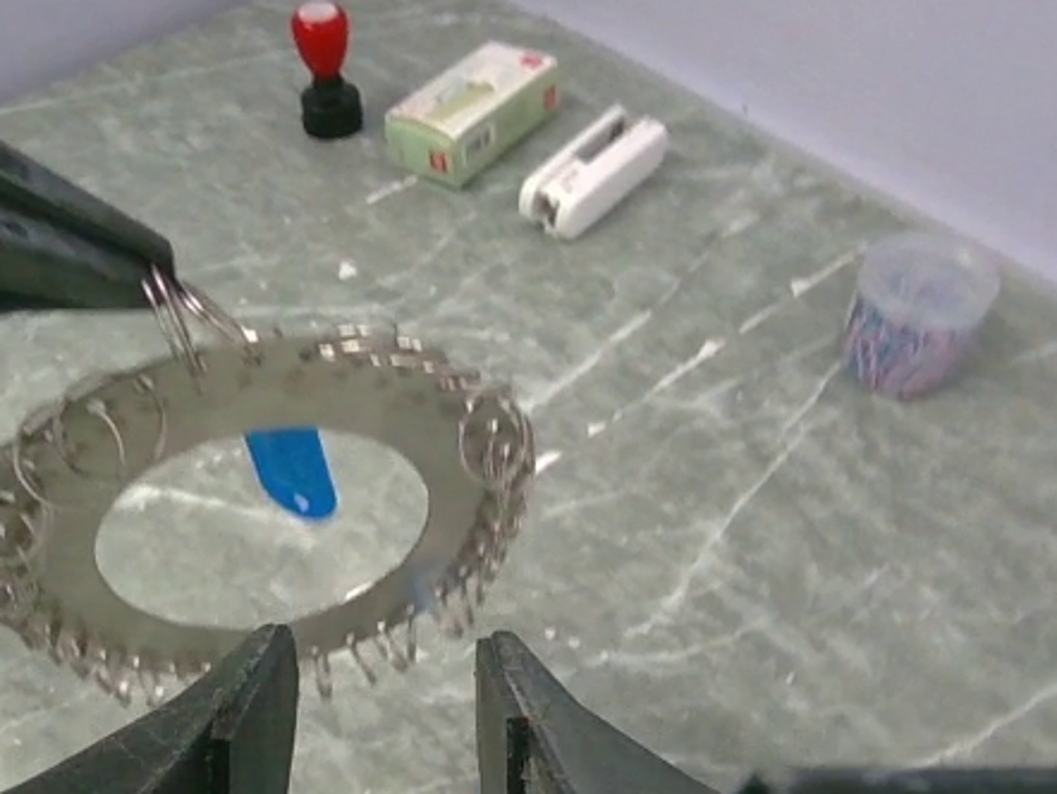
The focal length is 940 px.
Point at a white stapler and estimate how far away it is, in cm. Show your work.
Position in the image: (620, 149)
Edge pixels: (571, 144), (619, 201)
Size in the image = sqrt((619 - 571)^2 + (201 - 144)^2) = 75 px
Physical size: about 4.4 cm
Distance = focal length * physical size / size in the image = 940 * 4.4 / 75 = 55.1 cm
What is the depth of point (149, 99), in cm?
66.5
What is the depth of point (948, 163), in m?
0.537
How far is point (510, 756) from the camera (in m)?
0.104
